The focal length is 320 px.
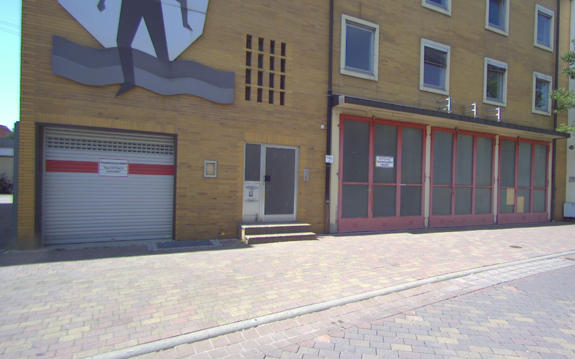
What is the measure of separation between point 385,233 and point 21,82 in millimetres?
9165

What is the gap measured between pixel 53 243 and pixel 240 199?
406 cm

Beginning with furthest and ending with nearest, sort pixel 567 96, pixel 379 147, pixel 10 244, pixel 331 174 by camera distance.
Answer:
pixel 567 96 > pixel 379 147 > pixel 331 174 > pixel 10 244

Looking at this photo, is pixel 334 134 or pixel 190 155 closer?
pixel 190 155

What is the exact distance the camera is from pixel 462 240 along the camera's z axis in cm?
840

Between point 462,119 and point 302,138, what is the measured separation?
6.11 m

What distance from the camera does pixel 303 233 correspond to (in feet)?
26.2

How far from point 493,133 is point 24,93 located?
14.8m

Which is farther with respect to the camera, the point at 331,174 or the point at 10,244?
the point at 331,174

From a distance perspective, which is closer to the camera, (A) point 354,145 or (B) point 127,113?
(B) point 127,113

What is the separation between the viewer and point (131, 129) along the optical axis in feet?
23.2

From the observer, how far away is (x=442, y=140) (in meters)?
11.3

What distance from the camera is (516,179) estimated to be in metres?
13.4

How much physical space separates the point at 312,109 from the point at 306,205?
8.65 ft

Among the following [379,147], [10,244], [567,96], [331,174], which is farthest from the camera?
[567,96]

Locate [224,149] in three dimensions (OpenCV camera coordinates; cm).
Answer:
(-159, -72, 797)

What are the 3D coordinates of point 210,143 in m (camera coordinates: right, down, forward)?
(-1.90, -0.85, 7.80)

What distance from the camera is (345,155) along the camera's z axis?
9.52m

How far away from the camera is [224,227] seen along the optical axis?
26.2 feet

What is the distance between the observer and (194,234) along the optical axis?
7723 mm

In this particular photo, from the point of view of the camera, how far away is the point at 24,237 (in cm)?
630

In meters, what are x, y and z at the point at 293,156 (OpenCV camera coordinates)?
(0.18, -0.62, 8.82)

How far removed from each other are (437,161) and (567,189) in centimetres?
860
